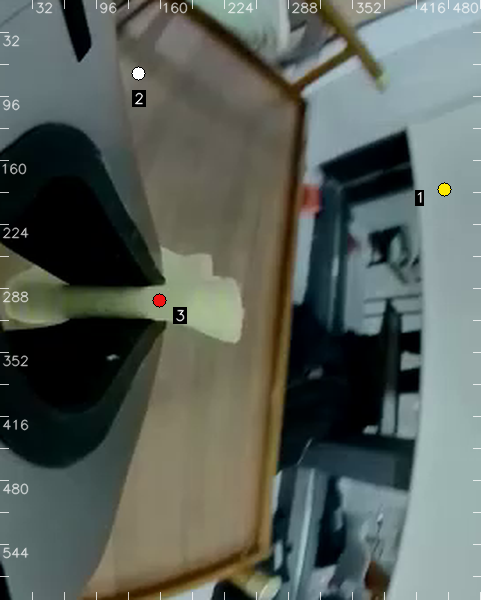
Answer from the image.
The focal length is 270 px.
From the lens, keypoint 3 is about 0.113 meters away.
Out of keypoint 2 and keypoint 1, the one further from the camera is keypoint 1.
